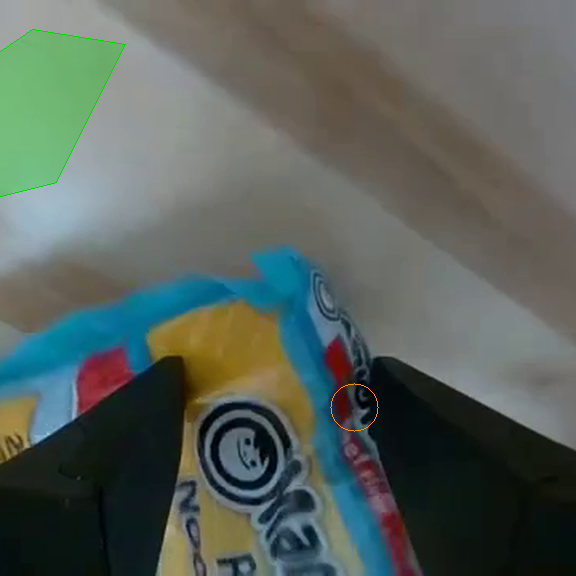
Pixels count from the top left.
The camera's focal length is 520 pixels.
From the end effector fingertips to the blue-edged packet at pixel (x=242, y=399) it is 1.4 cm.
